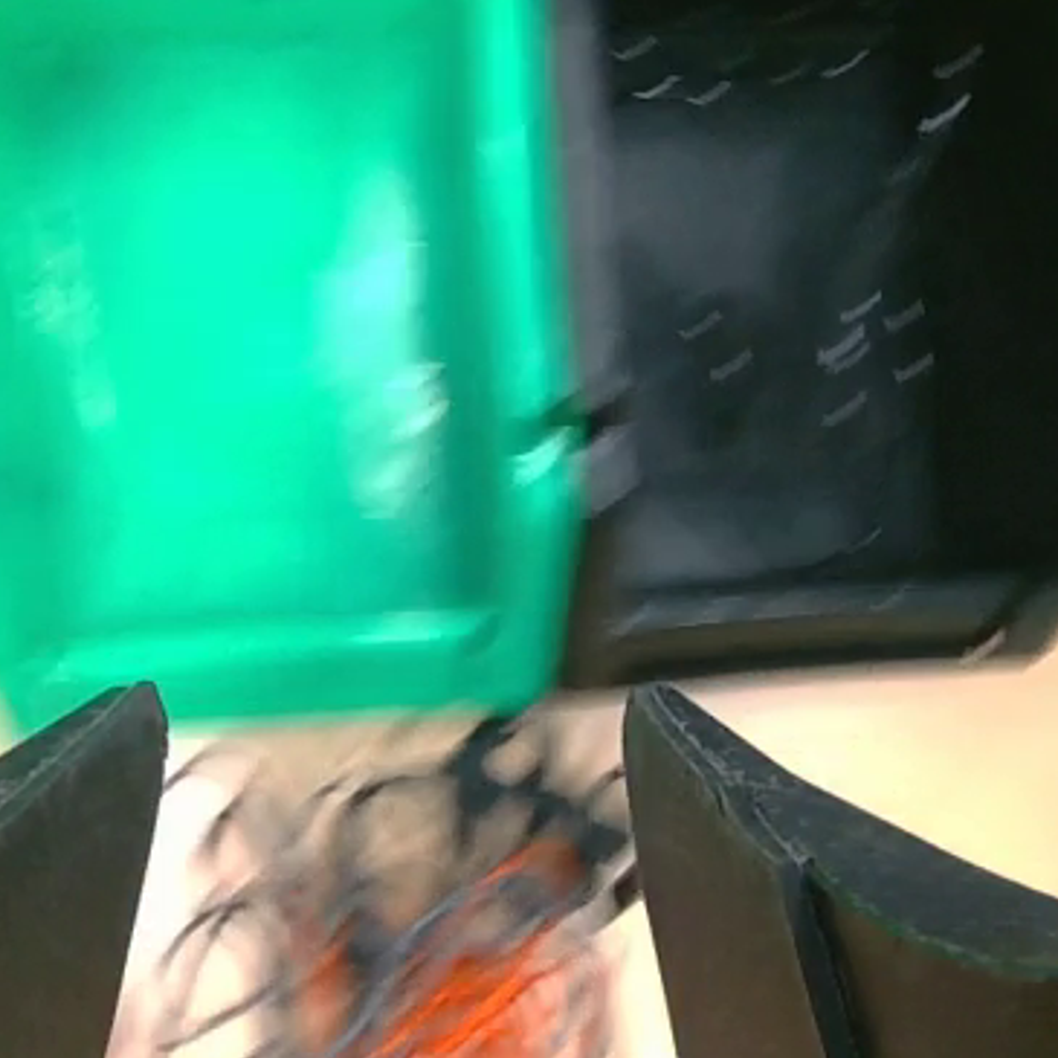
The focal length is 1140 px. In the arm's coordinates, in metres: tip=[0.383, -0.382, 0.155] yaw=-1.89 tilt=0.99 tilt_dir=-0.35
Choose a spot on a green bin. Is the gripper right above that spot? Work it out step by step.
Green bin: at (244, 418)
Going straight down, the gripper lands at: (387, 698)
Error right in the image ≈ -0.036 m
Error up in the image ≈ 0.069 m
Image right, in the arm's axes = (cos(yaw), sin(yaw)) = (cos(-1.89), sin(-1.89)) = (-0.314, -0.949)
Image up, in the arm's axes = (-sin(yaw), cos(yaw)) = (0.949, -0.314)
Move = error right * image right + error up * image up = -0.036 * (-0.314, -0.949) + 0.069 * (0.949, -0.314) = (0.077, 0.012) m
New position = tip + move = (0.383, -0.382) + (0.077, 0.012) = (0.460, -0.370) m
Distance to move = sqrt(0.077^2 + 0.012^2) = 0.078 m
Lined up (within 0.02 m)? 0.078 >= 0.02, so no
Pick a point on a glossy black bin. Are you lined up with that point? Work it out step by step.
Glossy black bin: at (856, 291)
Going straight down, the gripper lands at: (387, 698)
Error right in the image ≈ 0.122 m
Error up in the image ≈ 0.105 m
Image right, in the arm's axes = (cos(yaw), sin(yaw)) = (cos(-1.89), sin(-1.89)) = (-0.314, -0.949)
Image up, in the arm's axes = (-sin(yaw), cos(yaw)) = (0.949, -0.314)
Move = error right * image right + error up * image up = 0.122 * (-0.314, -0.949) + 0.105 * (0.949, -0.314) = (0.061, -0.149) m
New position = tip + move = (0.383, -0.382) + (0.061, -0.149) = (0.444, -0.531) m
Distance to move = sqrt(0.061^2 + (-0.149)^2) = 0.161 m
Lined up (within 0.02 m)? 0.161 >= 0.02, so no
